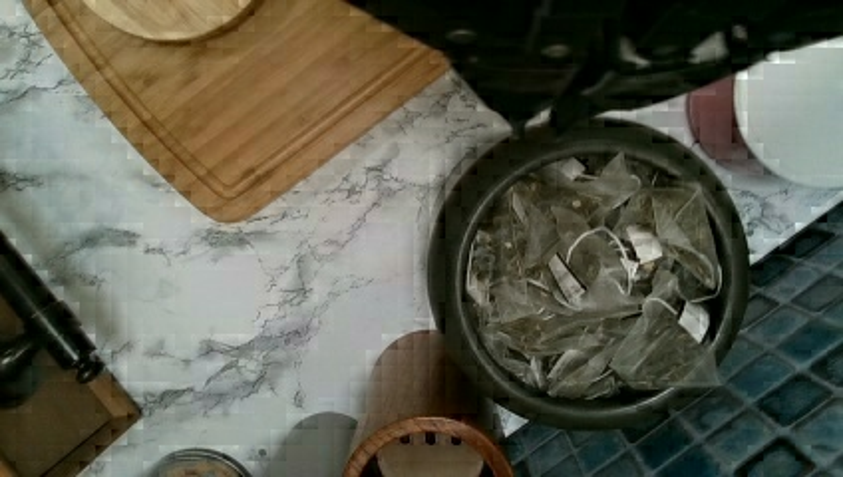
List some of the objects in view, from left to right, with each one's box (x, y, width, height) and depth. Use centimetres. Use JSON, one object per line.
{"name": "brown wooden box", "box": [0, 298, 139, 179], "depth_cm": 38.8}
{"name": "wooden cutting board", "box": [24, 0, 423, 223], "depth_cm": 41.3}
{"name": "wooden cylindrical container", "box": [344, 330, 169, 147], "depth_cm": 30.5}
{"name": "tea bag", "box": [465, 231, 32, 75], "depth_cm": 30.6}
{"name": "tea bag", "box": [481, 332, 58, 56], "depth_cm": 31.1}
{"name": "tea bag", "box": [489, 207, 40, 73], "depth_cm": 30.0}
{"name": "tea bag", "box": [489, 278, 58, 46], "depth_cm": 30.7}
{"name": "tea bag", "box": [515, 193, 46, 75], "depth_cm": 28.5}
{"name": "tea bag", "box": [549, 344, 67, 55], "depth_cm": 30.5}
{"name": "tea bag", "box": [553, 153, 89, 74], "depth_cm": 29.0}
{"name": "tea bag", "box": [553, 207, 87, 103], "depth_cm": 25.3}
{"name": "tea bag", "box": [583, 370, 39, 29], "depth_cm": 30.6}
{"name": "tea bag", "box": [610, 268, 110, 122], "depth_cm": 28.9}
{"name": "tea bag", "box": [652, 187, 66, 103], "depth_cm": 28.1}
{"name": "dark red object", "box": [686, 76, 77, 95], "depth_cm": 38.2}
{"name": "white plate", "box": [736, 38, 107, 149], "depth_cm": 34.5}

